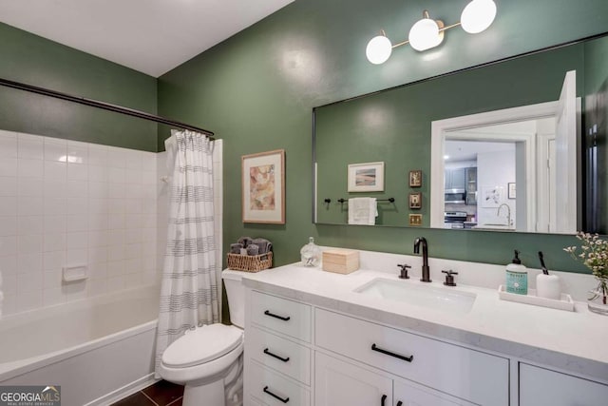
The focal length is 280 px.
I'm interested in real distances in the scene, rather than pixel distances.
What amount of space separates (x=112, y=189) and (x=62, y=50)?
1.26 meters

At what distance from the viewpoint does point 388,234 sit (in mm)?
1567

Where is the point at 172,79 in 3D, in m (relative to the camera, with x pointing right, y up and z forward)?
(-1.38, 1.29, 2.91)

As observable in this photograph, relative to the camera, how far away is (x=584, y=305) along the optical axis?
104 centimetres

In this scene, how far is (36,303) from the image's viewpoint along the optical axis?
7.22ft

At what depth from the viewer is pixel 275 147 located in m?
2.07

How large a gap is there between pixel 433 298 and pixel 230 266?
1363mm

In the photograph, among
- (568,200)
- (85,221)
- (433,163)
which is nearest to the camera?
(568,200)

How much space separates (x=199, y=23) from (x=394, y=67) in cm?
163

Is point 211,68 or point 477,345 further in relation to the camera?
point 211,68

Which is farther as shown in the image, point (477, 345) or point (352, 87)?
point (352, 87)

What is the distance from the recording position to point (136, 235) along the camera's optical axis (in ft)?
9.27

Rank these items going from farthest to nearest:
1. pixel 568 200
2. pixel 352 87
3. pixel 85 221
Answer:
pixel 85 221, pixel 352 87, pixel 568 200

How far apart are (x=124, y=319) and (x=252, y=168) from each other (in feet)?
6.17

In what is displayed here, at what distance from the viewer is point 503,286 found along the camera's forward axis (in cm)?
118

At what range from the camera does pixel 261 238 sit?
7.06 feet

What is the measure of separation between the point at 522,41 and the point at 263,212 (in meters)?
1.75

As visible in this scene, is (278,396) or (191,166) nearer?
(278,396)

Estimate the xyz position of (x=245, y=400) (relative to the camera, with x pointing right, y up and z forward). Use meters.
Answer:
(-0.30, -1.02, 1.43)

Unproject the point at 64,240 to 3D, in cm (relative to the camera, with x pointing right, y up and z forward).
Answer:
(-203, -31, 236)

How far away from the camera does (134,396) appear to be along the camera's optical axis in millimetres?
1951

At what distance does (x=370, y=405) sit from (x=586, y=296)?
3.03ft

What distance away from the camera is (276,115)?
2.07 metres
